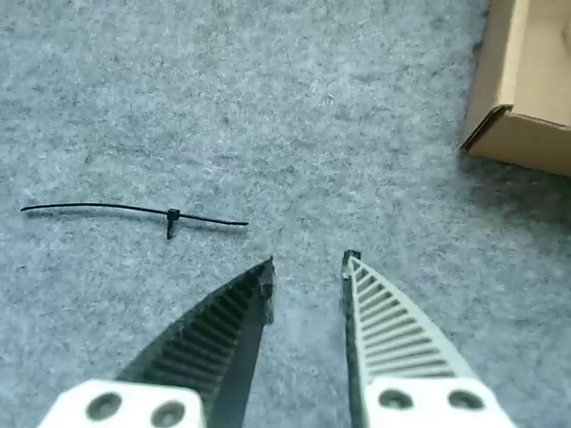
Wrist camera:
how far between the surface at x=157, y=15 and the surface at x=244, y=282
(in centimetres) 16.1cm
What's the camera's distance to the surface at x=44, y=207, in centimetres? 19.4cm
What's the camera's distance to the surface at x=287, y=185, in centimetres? 18.4cm
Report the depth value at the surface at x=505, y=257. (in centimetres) 16.7cm
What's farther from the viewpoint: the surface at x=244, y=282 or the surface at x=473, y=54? the surface at x=473, y=54
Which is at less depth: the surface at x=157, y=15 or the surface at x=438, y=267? the surface at x=438, y=267
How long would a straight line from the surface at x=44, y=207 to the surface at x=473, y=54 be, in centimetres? 21.5cm
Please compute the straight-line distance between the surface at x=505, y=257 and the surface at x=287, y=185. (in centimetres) 9.6cm
